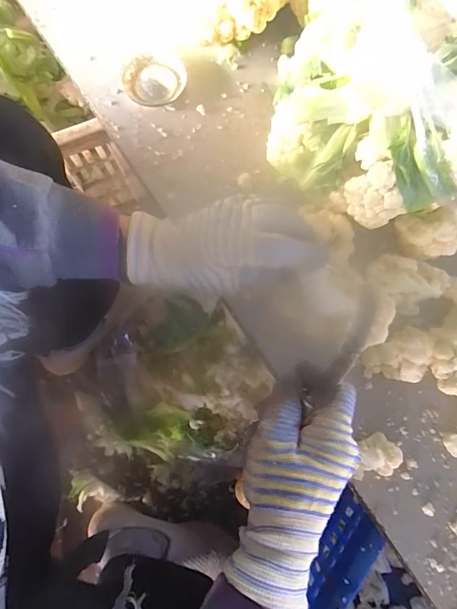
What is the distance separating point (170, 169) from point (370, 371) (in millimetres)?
276

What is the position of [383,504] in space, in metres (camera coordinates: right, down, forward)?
(0.130, 0.167, 0.309)

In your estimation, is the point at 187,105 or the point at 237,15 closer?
the point at 237,15

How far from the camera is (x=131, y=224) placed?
0.932ft

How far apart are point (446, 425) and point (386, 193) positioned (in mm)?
207

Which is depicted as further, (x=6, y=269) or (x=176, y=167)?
(x=176, y=167)

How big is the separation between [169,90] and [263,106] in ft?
0.332

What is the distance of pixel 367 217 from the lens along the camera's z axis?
290mm

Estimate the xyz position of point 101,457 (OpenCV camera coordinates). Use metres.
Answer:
(-0.213, 0.256, 0.618)

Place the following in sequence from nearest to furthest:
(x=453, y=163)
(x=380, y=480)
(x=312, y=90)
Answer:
(x=453, y=163), (x=312, y=90), (x=380, y=480)

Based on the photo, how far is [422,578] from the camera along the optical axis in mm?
298

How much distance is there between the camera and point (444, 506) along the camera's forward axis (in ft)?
1.010

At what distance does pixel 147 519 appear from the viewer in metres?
0.561

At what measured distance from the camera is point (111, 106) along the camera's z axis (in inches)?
15.46

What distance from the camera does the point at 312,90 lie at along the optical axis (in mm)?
283

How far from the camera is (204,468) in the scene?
0.599m

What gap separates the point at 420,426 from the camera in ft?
1.056

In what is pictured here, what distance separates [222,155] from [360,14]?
0.161 metres

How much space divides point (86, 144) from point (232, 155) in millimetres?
188

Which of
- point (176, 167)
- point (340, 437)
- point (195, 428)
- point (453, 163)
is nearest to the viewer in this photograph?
point (340, 437)

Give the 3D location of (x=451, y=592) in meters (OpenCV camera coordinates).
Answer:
(0.178, 0.230, 0.295)

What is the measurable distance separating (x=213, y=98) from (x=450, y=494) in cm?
43.5

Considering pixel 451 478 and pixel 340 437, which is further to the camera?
pixel 451 478
